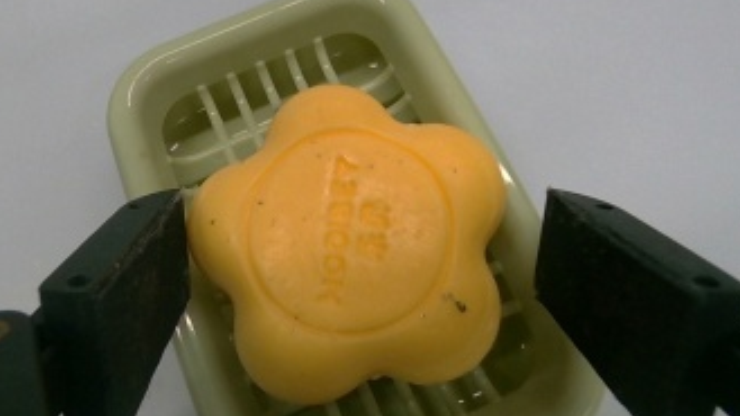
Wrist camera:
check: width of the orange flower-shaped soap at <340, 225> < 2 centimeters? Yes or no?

No.

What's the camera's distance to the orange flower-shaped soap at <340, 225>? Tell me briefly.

Depth: 7.6 centimeters.

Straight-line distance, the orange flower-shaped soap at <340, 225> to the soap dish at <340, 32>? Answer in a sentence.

I get 7.8 centimeters.

